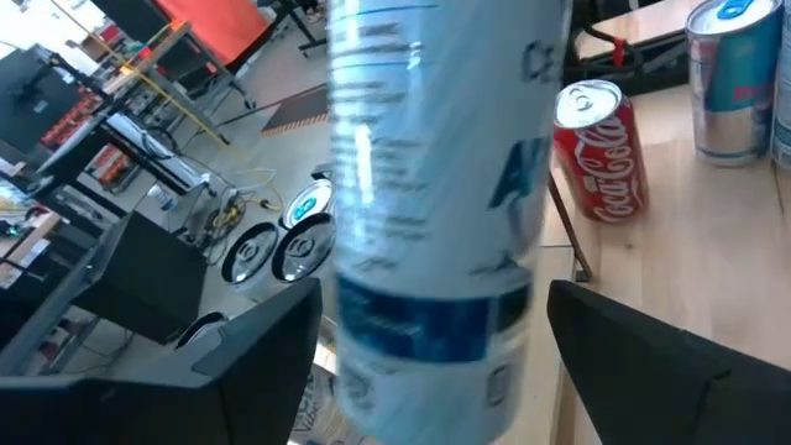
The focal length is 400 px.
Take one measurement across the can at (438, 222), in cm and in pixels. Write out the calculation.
Actual size ≈ 5.2 cm
Edge pixels: (335, 222), (540, 222)
Apparent size = 540 - 335 = 205 px
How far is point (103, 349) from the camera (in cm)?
254.7
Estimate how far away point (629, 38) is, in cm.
50.6
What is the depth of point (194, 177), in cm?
342.8
